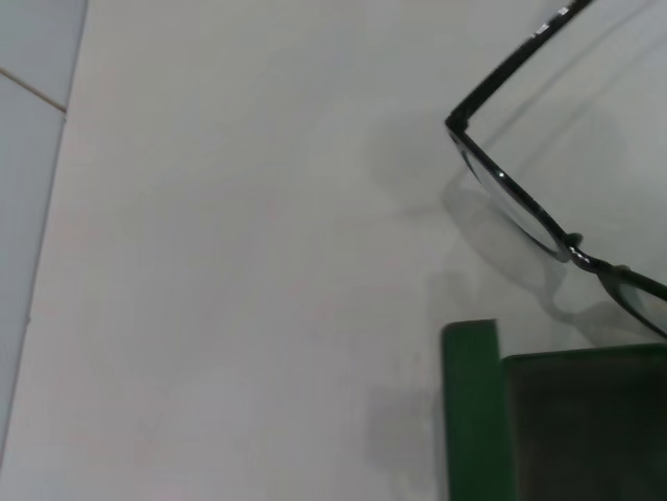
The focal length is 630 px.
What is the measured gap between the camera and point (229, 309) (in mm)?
320

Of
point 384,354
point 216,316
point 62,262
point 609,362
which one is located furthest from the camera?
point 62,262

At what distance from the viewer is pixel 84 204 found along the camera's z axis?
39.3cm

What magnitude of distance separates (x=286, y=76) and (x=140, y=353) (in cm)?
16.9

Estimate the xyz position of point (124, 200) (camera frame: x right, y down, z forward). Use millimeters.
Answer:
(-120, -31, 379)

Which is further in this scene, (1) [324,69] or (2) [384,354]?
(1) [324,69]

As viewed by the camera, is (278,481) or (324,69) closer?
(278,481)

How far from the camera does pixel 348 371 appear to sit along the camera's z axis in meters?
0.280

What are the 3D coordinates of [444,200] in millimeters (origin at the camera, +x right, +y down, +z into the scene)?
(53, -23, 285)

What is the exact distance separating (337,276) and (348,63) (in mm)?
116

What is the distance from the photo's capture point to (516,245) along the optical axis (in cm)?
26.4

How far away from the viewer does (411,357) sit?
26.9 centimetres

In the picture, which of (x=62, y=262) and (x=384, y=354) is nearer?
(x=384, y=354)

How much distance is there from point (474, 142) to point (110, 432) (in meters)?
0.231

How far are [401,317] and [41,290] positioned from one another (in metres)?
0.233

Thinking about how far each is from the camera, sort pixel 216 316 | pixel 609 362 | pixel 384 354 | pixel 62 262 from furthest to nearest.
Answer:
pixel 62 262 > pixel 216 316 > pixel 384 354 > pixel 609 362

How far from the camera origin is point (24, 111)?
0.399 metres

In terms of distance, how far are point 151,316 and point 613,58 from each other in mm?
254

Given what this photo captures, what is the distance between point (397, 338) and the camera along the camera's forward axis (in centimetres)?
27.4

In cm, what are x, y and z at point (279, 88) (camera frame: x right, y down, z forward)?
(-2.6, -9.1, 35.1)

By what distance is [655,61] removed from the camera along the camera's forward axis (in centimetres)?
26.2

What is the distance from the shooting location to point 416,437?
25.8 cm
